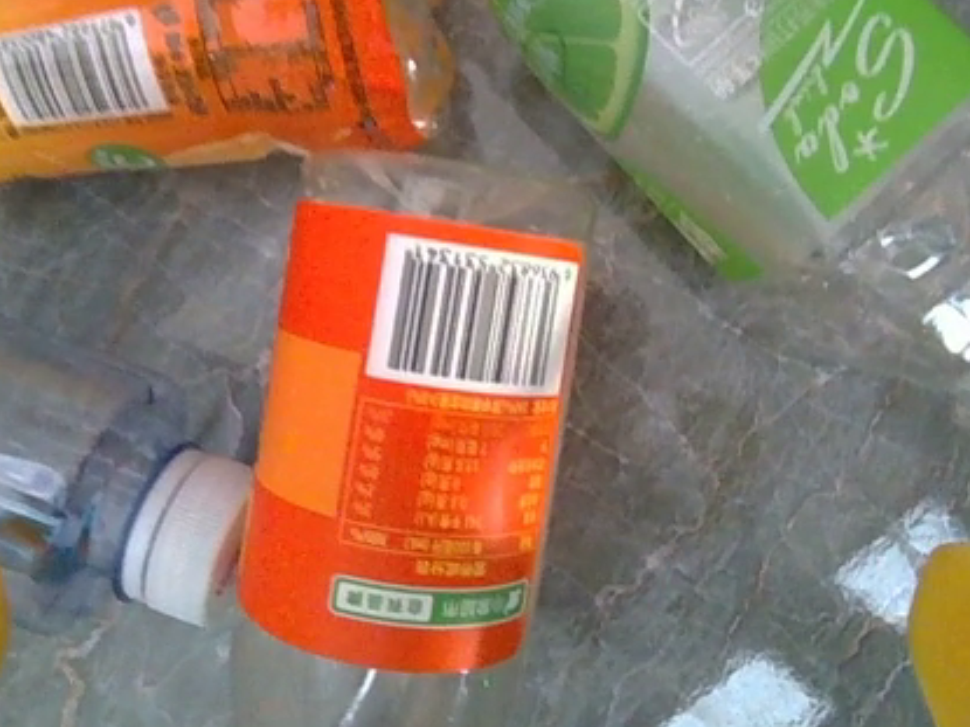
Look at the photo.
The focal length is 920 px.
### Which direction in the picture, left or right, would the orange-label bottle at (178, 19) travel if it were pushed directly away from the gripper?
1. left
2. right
1

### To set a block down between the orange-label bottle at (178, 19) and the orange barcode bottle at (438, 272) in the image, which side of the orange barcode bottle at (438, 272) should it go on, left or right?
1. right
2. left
2

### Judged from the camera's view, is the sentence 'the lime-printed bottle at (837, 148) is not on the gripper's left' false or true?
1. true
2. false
1

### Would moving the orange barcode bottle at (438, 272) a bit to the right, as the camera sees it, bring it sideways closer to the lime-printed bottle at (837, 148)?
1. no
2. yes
2

